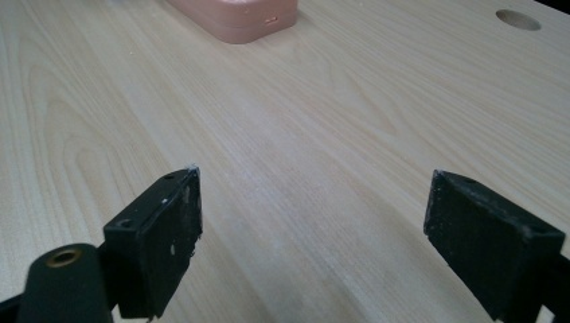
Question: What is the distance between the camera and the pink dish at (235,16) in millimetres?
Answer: 229 mm

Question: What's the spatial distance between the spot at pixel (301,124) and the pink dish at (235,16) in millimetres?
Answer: 109 mm

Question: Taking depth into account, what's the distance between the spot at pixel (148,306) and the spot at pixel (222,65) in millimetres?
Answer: 191 mm

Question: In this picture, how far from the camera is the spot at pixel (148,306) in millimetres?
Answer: 65 mm

